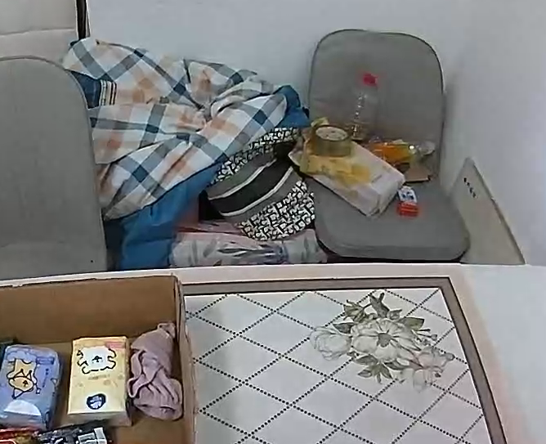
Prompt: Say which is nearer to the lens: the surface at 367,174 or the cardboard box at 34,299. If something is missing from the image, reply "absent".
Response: cardboard box at 34,299

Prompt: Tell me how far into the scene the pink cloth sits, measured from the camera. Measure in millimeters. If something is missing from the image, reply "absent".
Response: 490

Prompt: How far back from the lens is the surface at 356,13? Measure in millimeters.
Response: 1206

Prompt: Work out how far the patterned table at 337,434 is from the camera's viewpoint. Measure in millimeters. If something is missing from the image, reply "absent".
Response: 524

